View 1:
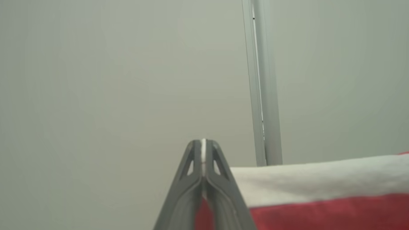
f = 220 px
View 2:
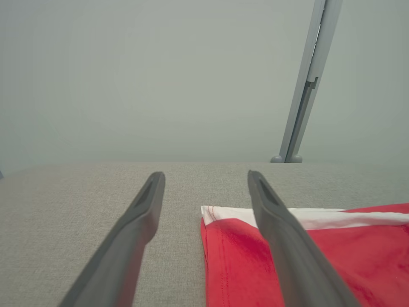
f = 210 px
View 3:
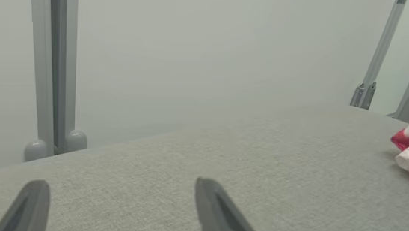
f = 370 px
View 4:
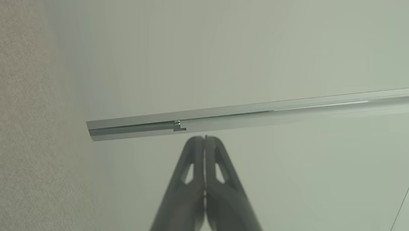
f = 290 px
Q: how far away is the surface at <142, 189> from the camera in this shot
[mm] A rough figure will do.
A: 917 mm.
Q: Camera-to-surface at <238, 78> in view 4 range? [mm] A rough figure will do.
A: 752 mm.
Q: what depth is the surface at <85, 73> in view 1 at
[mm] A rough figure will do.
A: 431 mm.
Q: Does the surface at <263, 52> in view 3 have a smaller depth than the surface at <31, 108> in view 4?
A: No.
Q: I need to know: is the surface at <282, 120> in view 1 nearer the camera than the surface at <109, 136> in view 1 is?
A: No.
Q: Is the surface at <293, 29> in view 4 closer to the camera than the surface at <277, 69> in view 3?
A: Yes.
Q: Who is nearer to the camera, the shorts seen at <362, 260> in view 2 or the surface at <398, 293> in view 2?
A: The surface at <398, 293> in view 2.
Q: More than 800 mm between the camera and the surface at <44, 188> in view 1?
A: No.
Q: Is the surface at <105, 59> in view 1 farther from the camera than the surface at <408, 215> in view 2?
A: Yes.
